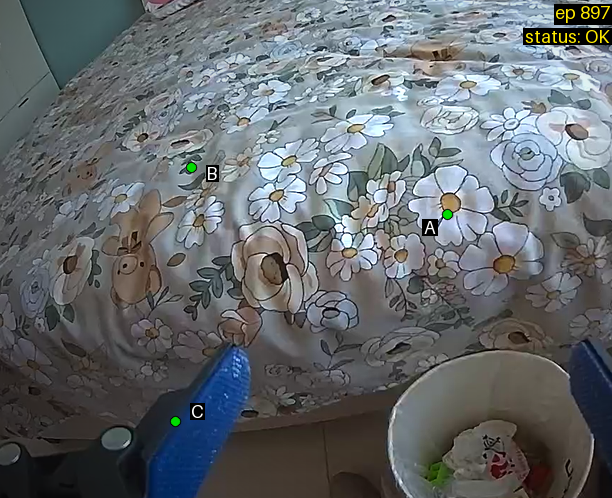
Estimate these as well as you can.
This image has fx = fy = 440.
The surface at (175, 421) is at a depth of nine centimetres.
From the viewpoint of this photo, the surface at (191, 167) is fifty-six centimetres away.
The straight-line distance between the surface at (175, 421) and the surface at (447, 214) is thirty-three centimetres.
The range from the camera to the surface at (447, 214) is thirty-seven centimetres.
